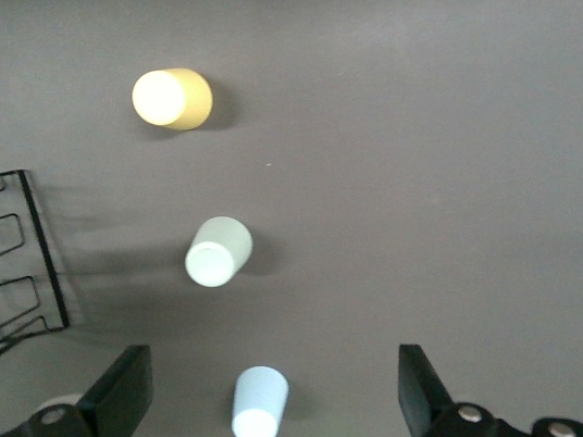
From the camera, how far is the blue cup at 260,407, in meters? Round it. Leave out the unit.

0.54

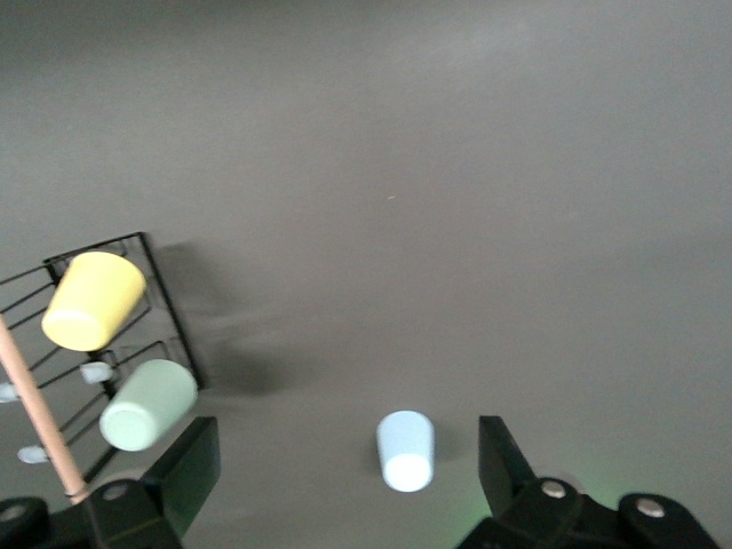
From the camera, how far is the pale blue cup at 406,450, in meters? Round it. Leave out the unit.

0.54

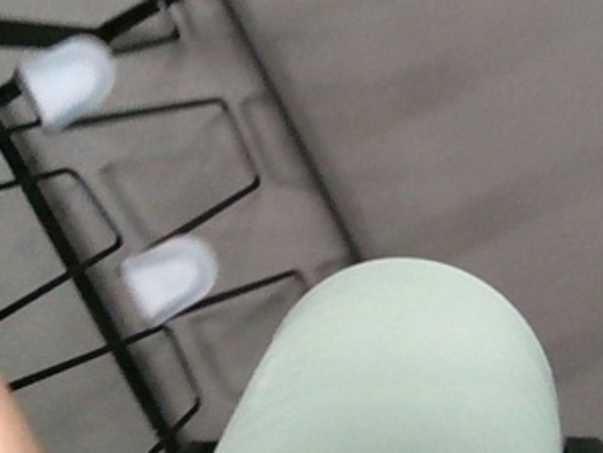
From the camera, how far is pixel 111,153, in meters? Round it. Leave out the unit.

0.39

